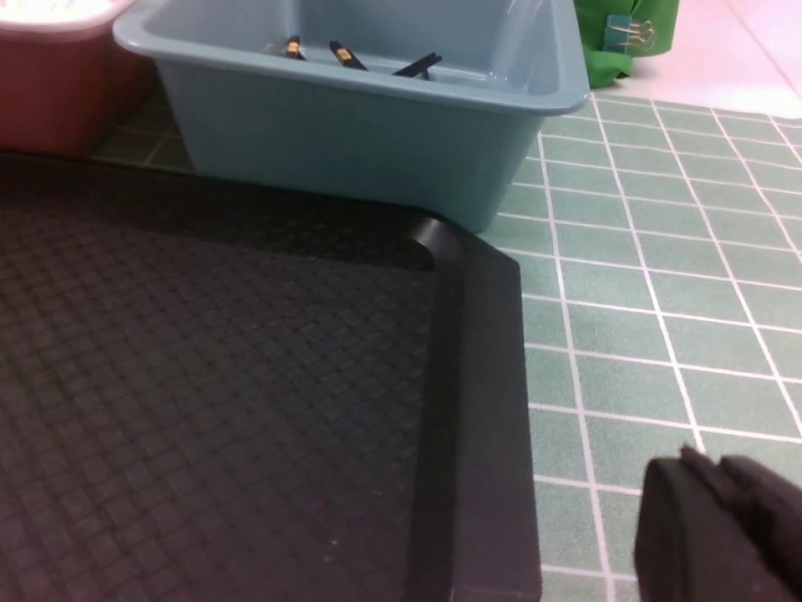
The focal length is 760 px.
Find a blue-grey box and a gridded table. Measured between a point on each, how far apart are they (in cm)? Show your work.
Blue-grey box: pixel (378, 142), depth ≈ 38.2 cm
Gridded table: pixel (752, 293), depth ≈ 41.7 cm
Difference in the image plane ≈ 21.6 cm
Depth difference = 41.7 − 38.2 = 3.5 cm
Distance = √(difference in the image plane² + depth difference²) = √(21.6² + 3.5²) = 21.9 cm
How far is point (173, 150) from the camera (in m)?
0.46
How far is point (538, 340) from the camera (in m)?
0.36
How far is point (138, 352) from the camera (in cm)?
31.8
